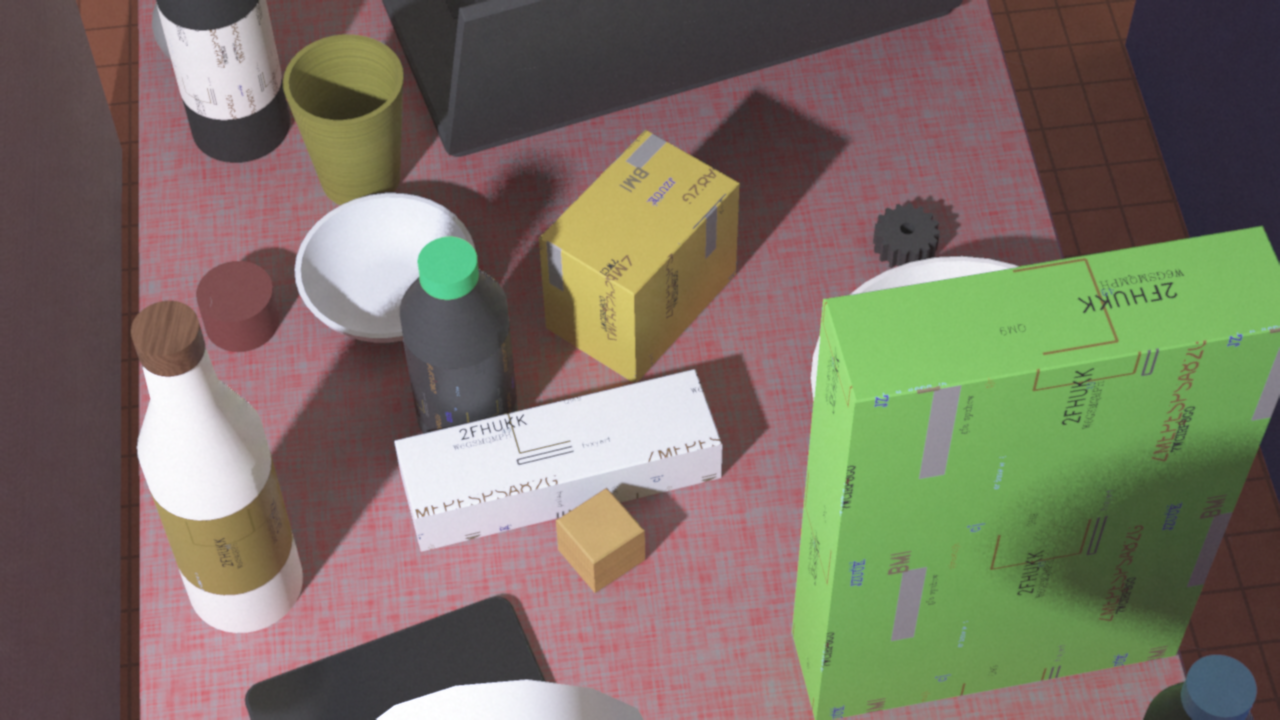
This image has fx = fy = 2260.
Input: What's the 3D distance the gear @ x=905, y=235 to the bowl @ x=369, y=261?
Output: roughly 0.31 meters
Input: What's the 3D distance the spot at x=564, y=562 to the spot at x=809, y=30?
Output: roughly 0.37 meters
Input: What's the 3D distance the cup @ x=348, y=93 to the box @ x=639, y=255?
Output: roughly 0.23 meters
